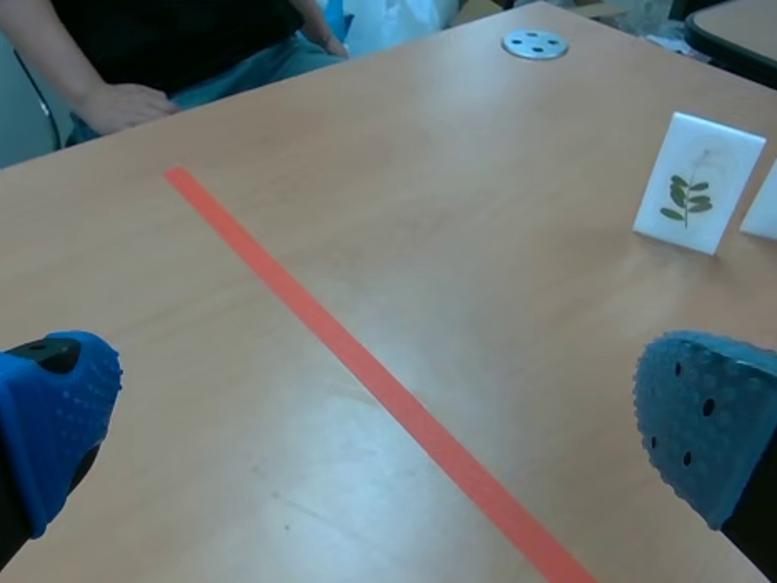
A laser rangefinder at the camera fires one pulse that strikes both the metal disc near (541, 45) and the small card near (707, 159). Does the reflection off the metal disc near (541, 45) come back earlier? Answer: no
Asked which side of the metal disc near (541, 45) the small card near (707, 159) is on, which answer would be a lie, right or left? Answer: left
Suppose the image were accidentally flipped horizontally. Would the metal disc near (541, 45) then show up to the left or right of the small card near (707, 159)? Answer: right
